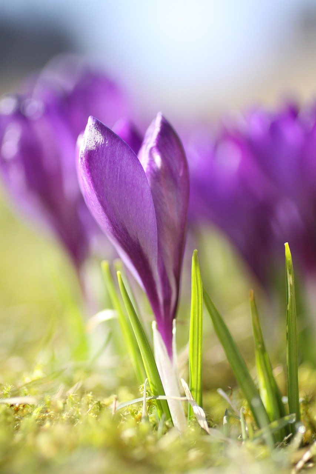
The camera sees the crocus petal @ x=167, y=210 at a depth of 13.5 cm.
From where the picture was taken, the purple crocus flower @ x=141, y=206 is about 13.0 cm away.
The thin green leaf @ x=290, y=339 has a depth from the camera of 13.0 cm.
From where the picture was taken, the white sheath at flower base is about 13.6 cm away.
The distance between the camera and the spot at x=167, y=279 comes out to 14.1 cm.
